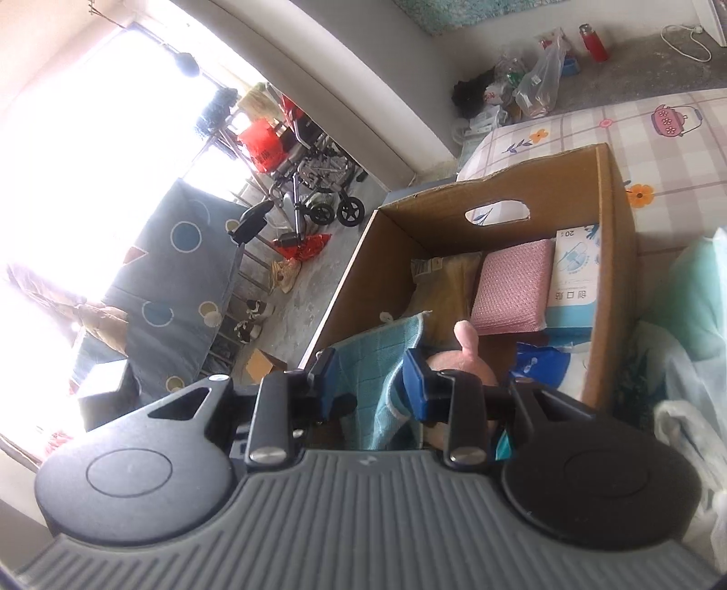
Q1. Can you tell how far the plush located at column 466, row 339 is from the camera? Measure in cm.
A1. 27

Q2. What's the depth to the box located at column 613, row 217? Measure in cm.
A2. 18

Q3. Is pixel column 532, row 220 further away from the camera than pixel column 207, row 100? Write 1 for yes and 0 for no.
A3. 0

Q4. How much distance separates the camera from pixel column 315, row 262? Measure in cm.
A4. 211

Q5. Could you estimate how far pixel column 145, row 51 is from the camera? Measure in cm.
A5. 180

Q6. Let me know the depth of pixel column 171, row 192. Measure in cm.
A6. 199

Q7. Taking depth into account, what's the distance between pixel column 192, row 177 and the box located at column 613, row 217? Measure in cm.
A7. 251

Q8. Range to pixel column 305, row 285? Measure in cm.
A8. 204

